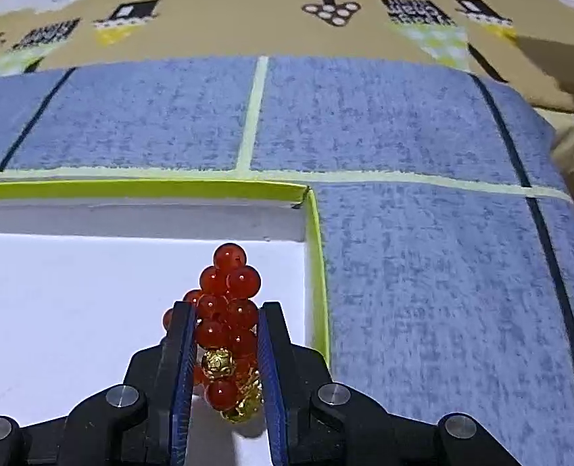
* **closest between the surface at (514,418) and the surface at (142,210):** the surface at (514,418)
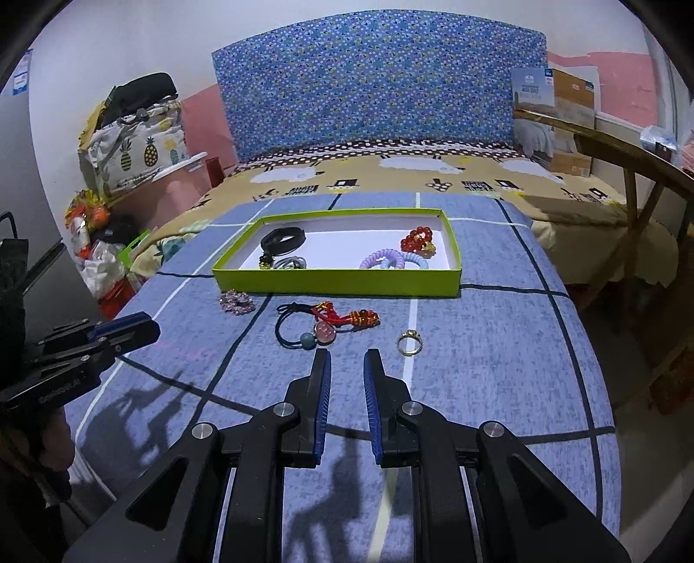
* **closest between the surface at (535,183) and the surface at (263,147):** the surface at (535,183)
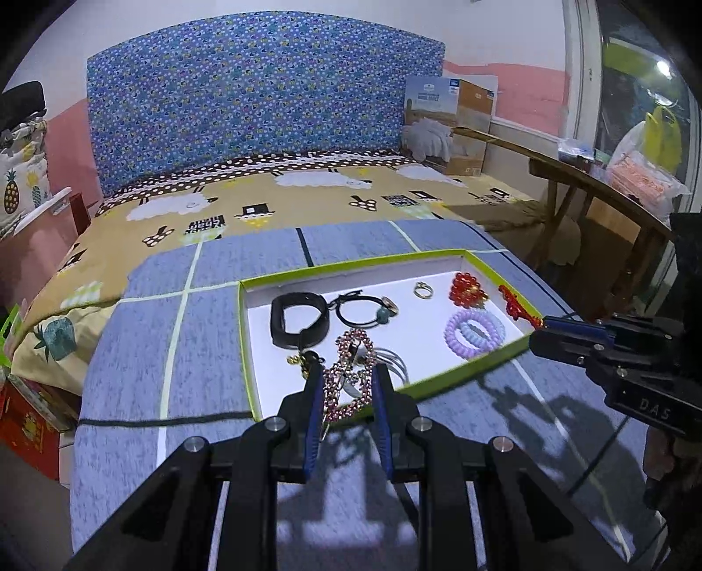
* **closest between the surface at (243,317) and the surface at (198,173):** the surface at (243,317)
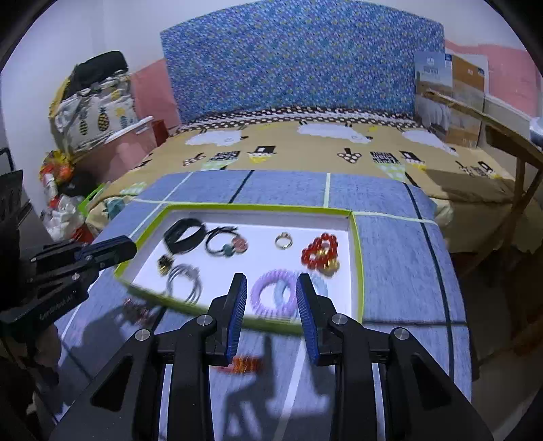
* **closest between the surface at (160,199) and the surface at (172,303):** the surface at (172,303)
